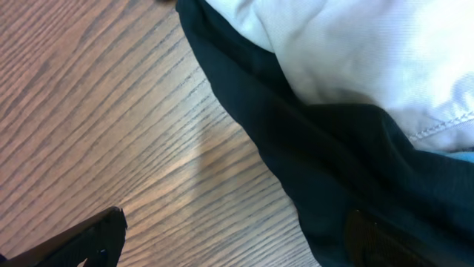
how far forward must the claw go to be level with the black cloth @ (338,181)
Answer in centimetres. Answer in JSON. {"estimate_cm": 2.7}
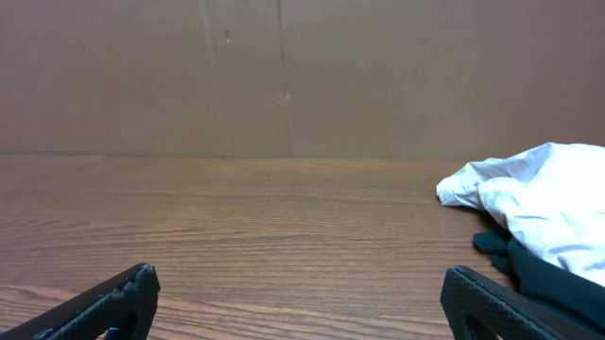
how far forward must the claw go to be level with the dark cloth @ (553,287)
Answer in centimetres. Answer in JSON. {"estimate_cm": 11.6}
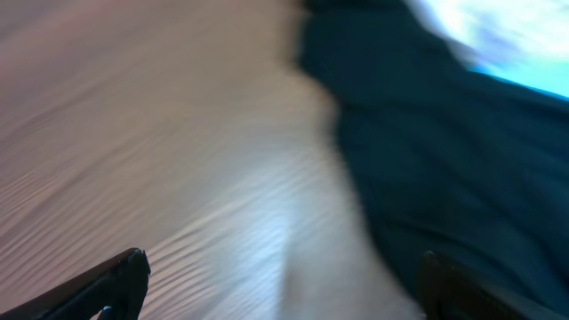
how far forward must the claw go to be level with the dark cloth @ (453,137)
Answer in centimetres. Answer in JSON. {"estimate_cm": 17.8}
